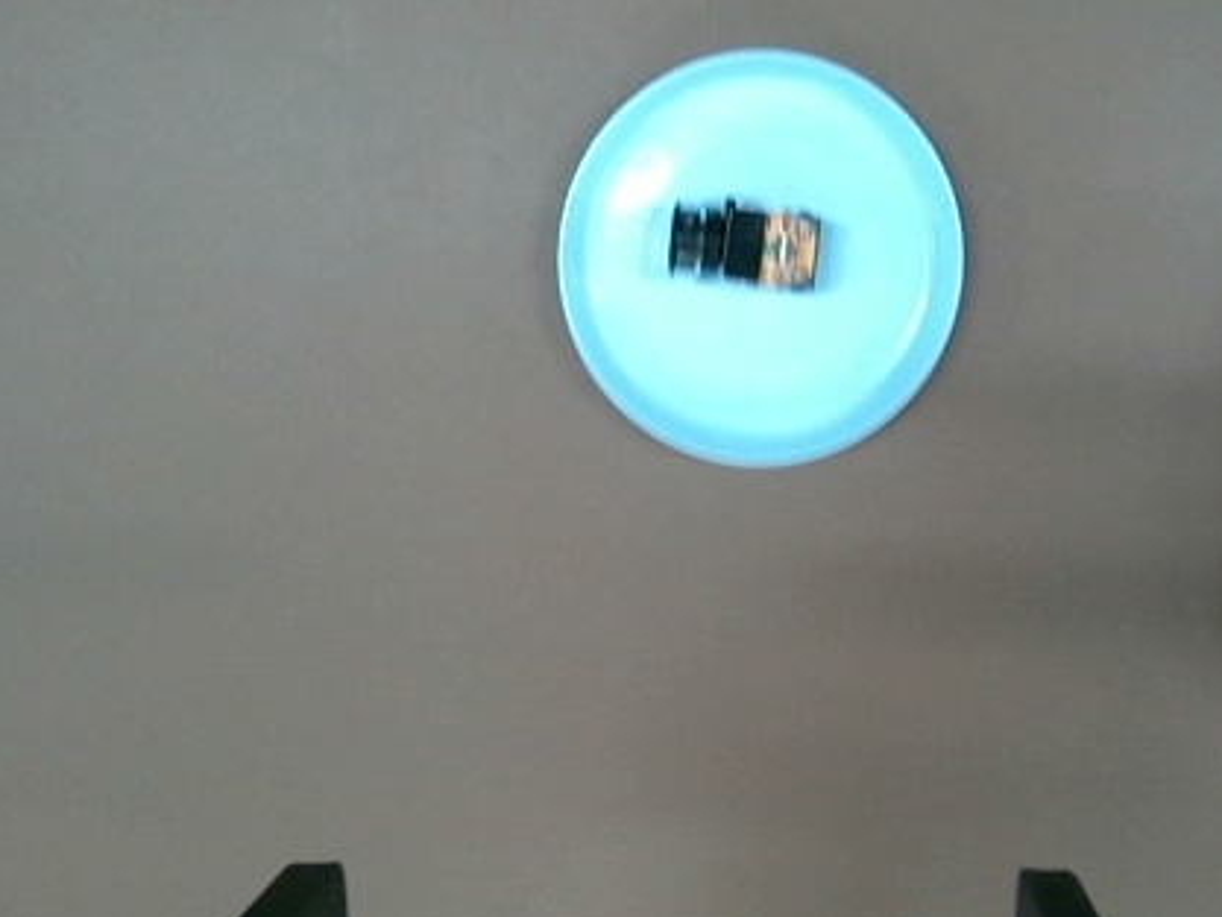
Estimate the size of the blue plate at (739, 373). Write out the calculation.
Real size ≈ 18.8 cm
Edges: (761, 51), (761, 464)
Size in pixels = 464 - 51 = 413 px
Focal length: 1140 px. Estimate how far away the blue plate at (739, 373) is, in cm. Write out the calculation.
Depth = focal length * real size / size in pixels = 1140 * 18.8 / 413 = 51.9 cm
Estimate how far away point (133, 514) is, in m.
0.571
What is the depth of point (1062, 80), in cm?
52.0
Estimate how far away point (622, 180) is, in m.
0.523
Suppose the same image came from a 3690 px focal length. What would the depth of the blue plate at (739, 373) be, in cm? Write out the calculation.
Depth = focal length * real size / size in pixels = 3690 * 18.8 / 413 = 168.0 cm
